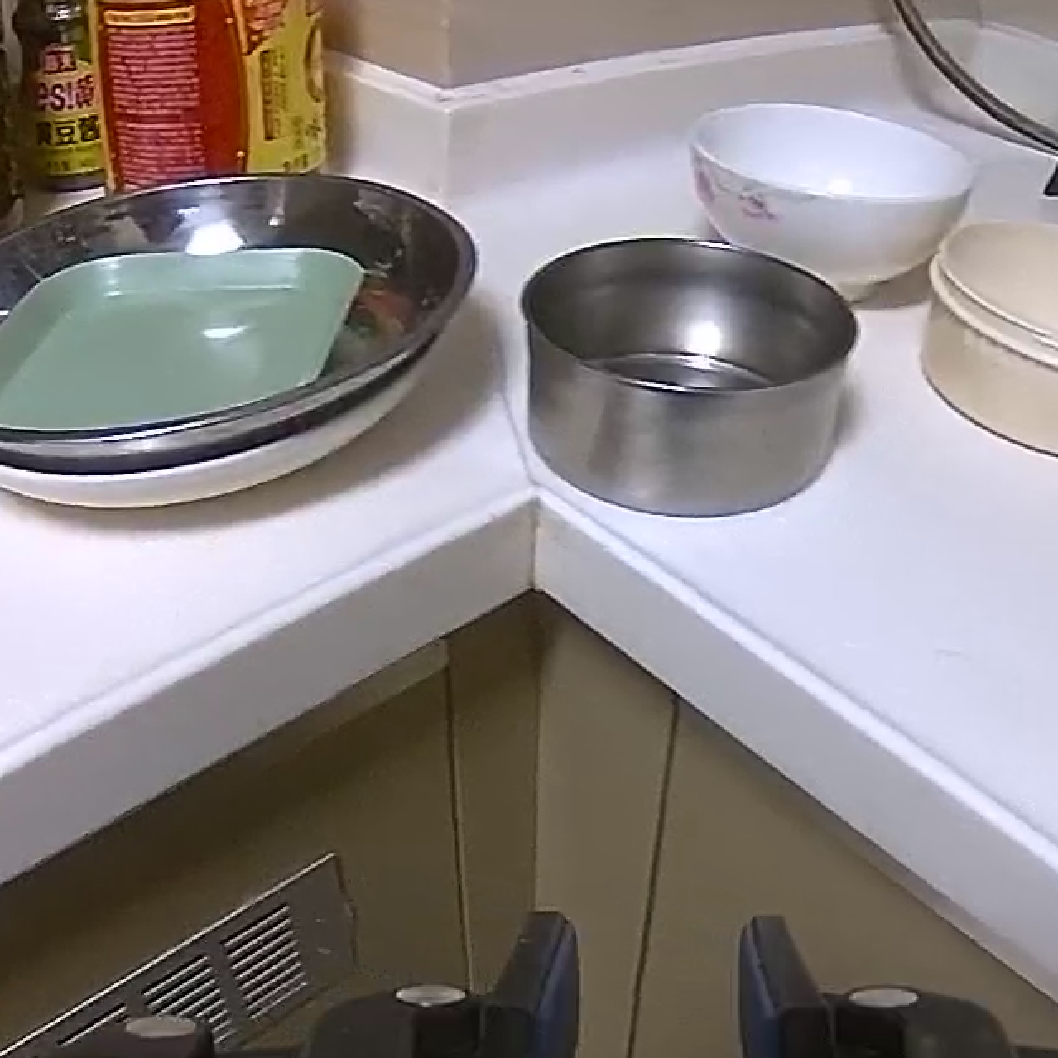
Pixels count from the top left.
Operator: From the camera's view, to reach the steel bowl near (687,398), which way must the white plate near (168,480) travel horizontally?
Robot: Right
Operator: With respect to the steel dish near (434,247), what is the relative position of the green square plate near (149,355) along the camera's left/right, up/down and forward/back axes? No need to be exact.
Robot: Left 11 centimetres / down 4 centimetres / back 1 centimetre
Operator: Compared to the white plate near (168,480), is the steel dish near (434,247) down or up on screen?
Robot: Up
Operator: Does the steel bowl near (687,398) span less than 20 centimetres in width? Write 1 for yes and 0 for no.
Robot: 1
